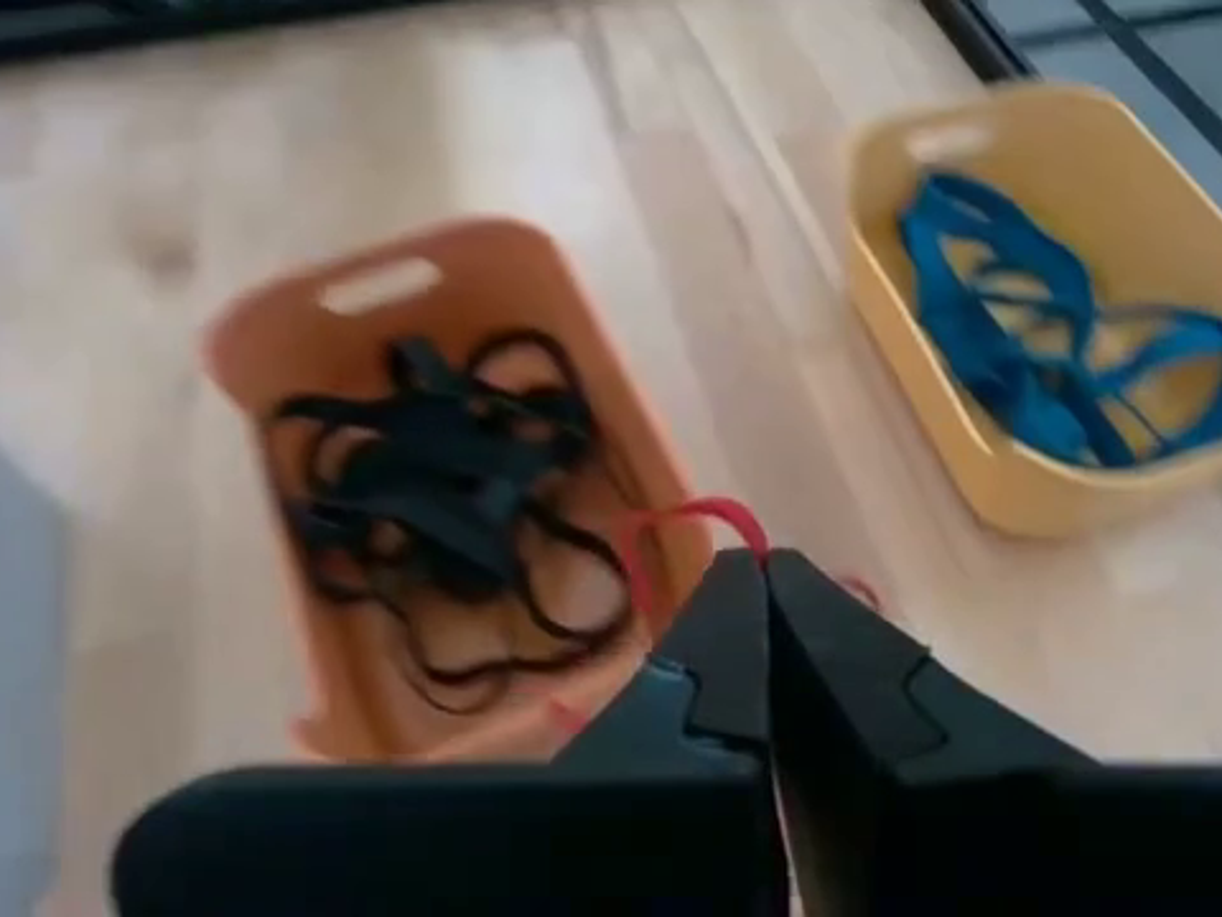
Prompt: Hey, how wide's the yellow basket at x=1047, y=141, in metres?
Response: My estimate is 0.151 meters.

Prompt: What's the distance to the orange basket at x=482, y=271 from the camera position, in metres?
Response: That's 0.356 meters.

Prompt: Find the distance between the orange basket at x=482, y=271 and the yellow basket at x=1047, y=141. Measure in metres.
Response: The distance is about 0.283 meters.

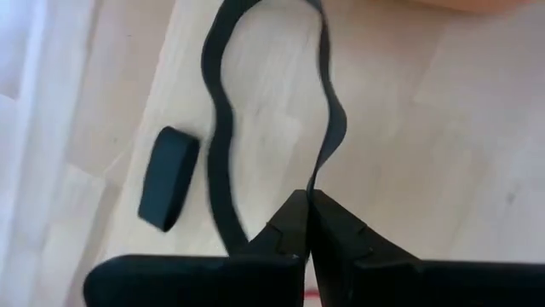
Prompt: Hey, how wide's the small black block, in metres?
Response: My estimate is 0.025 meters.

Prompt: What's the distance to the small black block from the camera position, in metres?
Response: That's 0.154 meters.

